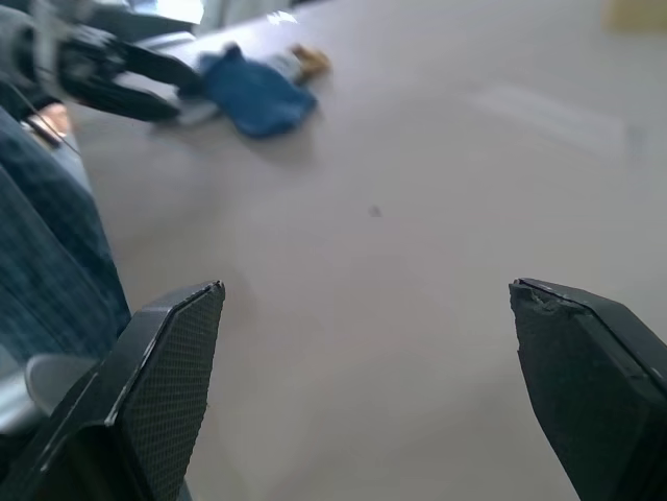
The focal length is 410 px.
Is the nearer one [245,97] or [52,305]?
[245,97]

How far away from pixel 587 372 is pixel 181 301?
74 mm

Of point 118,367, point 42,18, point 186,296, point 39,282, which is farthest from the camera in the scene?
point 39,282

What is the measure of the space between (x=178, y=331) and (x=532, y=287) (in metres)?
0.076

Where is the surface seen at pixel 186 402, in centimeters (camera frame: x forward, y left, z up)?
(7.5, 2.6, -2.8)

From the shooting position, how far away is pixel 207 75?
0.473m

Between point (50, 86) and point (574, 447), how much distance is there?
18.60 inches

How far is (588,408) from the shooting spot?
0.068 metres

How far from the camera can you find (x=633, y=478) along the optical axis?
60mm

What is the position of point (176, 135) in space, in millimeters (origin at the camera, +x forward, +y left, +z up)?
(453, 168, 127)

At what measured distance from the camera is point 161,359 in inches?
2.63

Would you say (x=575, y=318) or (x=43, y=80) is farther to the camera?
(x=43, y=80)

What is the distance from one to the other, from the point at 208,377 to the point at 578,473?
0.239 ft

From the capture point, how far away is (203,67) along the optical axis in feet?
1.564

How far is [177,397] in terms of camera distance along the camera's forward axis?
0.236ft

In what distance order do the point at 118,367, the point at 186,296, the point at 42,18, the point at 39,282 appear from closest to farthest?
the point at 118,367
the point at 186,296
the point at 42,18
the point at 39,282

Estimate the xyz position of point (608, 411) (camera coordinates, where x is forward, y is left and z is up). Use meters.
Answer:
(0.064, -0.044, -0.025)

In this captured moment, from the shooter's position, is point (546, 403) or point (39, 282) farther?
point (39, 282)

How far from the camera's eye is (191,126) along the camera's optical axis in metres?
0.462

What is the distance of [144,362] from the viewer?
64mm

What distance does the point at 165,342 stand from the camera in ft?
0.226

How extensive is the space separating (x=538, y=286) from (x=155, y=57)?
18.37 inches
